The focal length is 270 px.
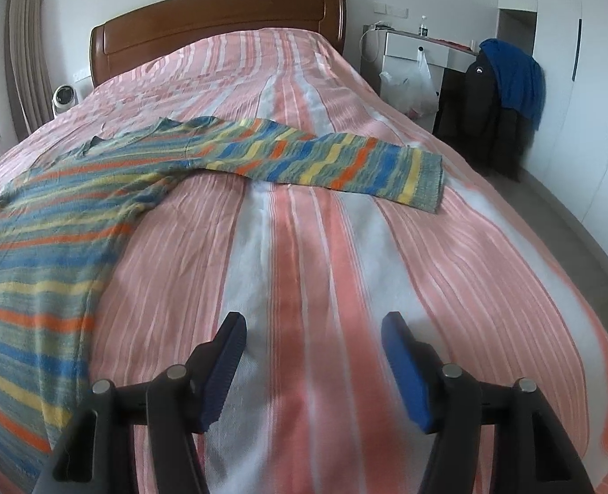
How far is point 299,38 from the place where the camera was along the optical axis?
1169mm

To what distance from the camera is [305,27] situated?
1.291 m

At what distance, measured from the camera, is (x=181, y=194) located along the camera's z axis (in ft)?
0.742

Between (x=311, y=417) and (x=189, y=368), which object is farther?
(x=311, y=417)

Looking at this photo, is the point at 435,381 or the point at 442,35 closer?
the point at 435,381

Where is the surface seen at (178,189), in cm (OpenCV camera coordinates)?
(-11.5, -5.2, 23.2)

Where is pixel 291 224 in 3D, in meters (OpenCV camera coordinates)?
(-0.009, -0.016, 0.193)

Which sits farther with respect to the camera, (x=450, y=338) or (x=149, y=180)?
(x=149, y=180)

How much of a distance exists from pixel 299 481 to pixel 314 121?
1.237ft

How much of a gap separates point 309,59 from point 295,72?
368mm

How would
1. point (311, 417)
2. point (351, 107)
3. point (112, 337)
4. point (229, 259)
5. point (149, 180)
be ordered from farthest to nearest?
point (351, 107), point (149, 180), point (229, 259), point (112, 337), point (311, 417)

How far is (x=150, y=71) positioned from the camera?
3.958 ft

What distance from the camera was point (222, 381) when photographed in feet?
0.265

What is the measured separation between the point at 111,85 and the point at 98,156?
1.541 m

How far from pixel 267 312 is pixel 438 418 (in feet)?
0.328

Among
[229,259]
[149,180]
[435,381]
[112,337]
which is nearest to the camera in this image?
[435,381]

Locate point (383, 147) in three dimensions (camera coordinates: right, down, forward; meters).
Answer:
(0.083, -0.105, 0.271)

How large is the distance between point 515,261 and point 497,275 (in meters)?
0.025

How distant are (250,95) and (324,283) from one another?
1.611 feet

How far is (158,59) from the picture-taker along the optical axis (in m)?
1.237

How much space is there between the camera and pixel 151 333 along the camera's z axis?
12.6 cm

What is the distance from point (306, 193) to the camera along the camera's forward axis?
22.3 centimetres

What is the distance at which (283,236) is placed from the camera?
184 mm
